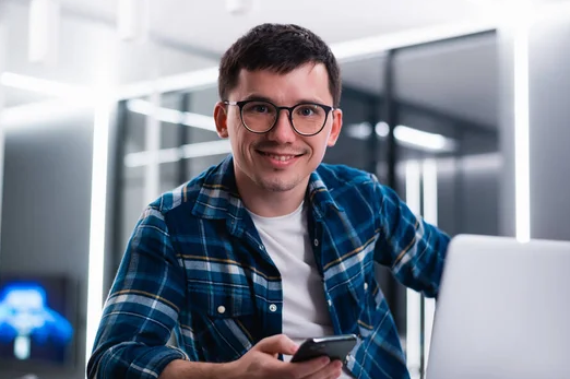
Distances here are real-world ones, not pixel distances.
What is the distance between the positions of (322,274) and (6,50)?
3.55 meters

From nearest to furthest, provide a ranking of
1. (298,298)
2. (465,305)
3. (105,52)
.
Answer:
(465,305) < (298,298) < (105,52)

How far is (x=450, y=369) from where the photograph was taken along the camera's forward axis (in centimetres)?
97

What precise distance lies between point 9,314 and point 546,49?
144 inches

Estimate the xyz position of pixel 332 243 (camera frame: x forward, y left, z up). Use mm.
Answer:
(1529, -102, -115)

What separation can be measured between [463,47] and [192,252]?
3.84m

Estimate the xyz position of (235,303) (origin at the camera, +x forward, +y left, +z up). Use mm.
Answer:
(1419, 99, -226)

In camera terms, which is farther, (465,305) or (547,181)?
(547,181)

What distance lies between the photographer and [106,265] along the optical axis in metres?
5.06

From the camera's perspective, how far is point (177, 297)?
137 cm

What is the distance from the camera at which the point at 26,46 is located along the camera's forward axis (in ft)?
14.7

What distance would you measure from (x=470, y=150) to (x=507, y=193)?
15.2 inches

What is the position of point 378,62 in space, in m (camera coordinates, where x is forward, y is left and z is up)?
(5.19, -0.68, 0.92)

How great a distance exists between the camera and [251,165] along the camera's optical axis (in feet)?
4.69

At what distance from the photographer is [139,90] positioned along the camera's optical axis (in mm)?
5355

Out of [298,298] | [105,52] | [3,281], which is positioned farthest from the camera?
[105,52]

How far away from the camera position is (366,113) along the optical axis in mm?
5142

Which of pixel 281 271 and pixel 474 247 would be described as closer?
pixel 474 247

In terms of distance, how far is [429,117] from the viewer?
4928 millimetres

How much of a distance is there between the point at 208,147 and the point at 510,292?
4.58m

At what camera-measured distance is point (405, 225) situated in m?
1.67

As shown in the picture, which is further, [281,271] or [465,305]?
[281,271]

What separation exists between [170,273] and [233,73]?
429mm
